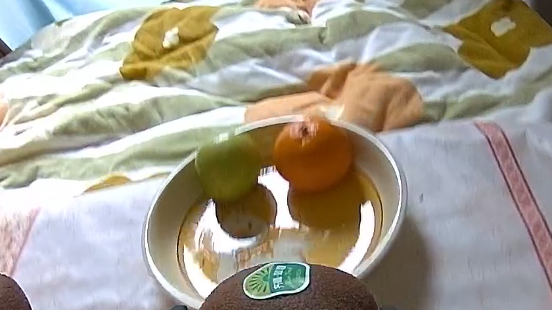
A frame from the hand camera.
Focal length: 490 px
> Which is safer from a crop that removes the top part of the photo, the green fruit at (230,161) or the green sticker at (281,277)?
The green sticker
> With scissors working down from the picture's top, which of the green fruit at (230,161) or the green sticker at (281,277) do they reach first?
The green fruit
